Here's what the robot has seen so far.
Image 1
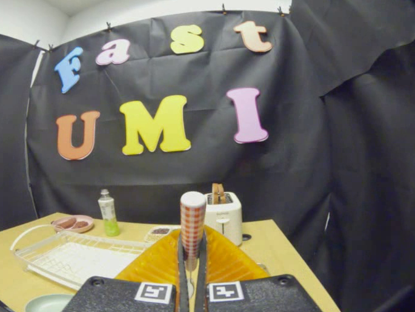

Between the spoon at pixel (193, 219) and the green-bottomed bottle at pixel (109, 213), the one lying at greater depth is the green-bottomed bottle.
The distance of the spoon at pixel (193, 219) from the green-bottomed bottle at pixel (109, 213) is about 71.9 cm.
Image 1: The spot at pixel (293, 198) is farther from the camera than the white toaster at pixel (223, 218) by 36.2 cm.
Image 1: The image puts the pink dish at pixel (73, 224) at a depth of 70.0 cm.
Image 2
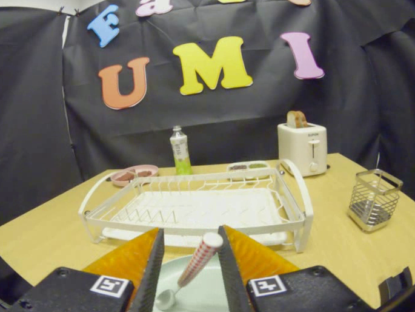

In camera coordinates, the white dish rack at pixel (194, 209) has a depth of 45.6 cm.
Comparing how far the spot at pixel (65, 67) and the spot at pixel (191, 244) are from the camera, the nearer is the spot at pixel (191, 244).
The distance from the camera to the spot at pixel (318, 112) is 86.2 cm.
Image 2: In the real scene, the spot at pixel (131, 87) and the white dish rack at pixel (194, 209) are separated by 81.9 cm, point to point.
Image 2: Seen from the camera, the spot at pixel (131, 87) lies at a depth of 92.4 cm.
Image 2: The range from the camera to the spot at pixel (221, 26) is 81.4 cm.
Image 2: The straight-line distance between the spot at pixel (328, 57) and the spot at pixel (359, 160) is 67.8 cm.
